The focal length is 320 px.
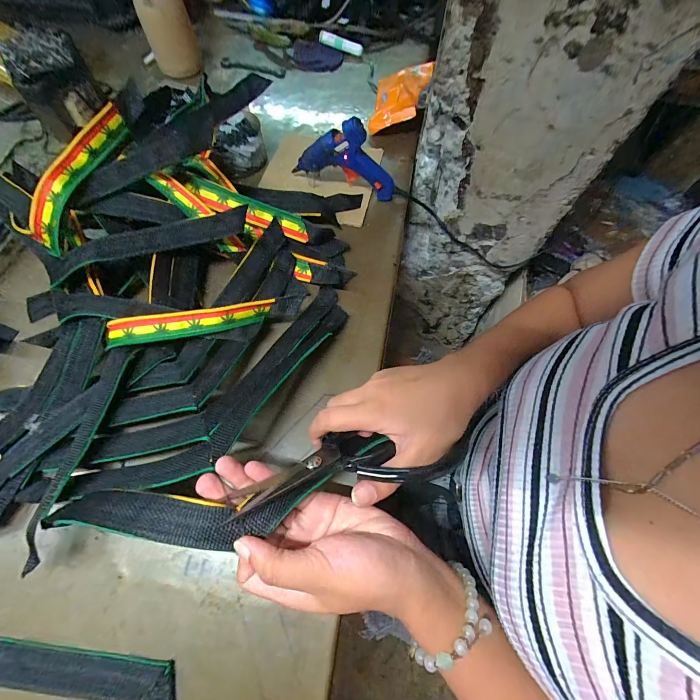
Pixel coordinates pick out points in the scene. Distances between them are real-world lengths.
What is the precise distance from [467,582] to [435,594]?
0.128 feet

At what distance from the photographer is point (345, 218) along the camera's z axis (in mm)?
438

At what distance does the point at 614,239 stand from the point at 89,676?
0.872 m

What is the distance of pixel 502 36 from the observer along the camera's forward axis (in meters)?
0.274

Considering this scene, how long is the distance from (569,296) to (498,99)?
208 mm

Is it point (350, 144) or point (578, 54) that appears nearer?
point (578, 54)

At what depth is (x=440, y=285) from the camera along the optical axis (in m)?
0.602

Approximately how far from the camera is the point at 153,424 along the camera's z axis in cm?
29.6

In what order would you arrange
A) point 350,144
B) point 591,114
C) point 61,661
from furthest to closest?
point 350,144, point 591,114, point 61,661

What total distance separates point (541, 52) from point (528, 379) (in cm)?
28.9

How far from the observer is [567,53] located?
0.279 m

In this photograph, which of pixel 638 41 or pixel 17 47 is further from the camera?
pixel 17 47

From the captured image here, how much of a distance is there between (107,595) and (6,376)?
10.01 inches

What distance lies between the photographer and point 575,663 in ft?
0.532

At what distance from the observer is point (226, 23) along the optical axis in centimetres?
70.8

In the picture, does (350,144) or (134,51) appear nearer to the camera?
(350,144)

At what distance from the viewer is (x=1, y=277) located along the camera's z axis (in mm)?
393

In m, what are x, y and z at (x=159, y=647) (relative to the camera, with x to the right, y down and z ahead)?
(-0.149, 0.232, 0.251)

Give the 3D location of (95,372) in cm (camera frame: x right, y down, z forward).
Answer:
(-25.5, 2.2, 32.2)

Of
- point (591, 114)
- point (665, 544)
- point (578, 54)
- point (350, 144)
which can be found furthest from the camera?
point (350, 144)

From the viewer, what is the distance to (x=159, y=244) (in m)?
0.348

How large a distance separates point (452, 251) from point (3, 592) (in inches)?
24.73

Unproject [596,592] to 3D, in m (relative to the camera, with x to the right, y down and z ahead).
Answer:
(0.122, 0.120, 0.159)
